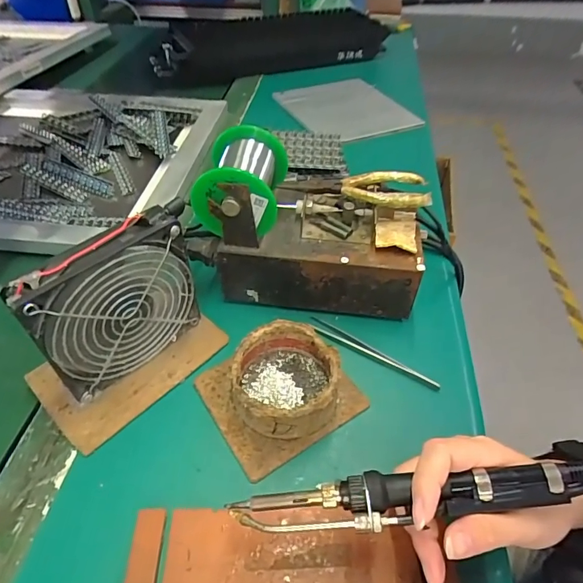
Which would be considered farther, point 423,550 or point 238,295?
point 238,295

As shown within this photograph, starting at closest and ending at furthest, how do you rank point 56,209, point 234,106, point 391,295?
point 391,295 → point 56,209 → point 234,106

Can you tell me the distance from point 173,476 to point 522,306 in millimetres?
1637

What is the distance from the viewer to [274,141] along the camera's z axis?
0.37m

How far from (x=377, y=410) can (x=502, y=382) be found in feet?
4.37

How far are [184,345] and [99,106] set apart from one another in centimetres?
49.4

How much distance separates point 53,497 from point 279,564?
163 mm

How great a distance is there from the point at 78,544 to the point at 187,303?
0.18m

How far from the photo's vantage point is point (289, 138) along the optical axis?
534 millimetres

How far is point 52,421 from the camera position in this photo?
13.00 inches

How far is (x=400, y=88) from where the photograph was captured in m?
1.04

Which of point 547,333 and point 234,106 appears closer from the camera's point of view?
point 234,106

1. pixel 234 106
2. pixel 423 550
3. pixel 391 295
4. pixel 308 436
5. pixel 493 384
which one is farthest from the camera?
pixel 493 384

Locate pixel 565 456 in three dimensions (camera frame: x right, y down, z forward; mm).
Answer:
(189, 114, 293)

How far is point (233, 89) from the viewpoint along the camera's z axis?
748 millimetres

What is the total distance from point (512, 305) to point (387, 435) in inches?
59.57

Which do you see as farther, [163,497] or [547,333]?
[547,333]

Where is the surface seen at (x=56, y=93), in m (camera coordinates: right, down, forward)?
(-0.383, -0.322, 0.691)

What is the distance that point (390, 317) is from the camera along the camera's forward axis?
1.318 feet

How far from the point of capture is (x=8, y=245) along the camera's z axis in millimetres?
461

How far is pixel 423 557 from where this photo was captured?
234 millimetres

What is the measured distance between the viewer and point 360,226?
0.39m

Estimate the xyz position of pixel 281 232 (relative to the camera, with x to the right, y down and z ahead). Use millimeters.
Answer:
(-9, -53, 384)
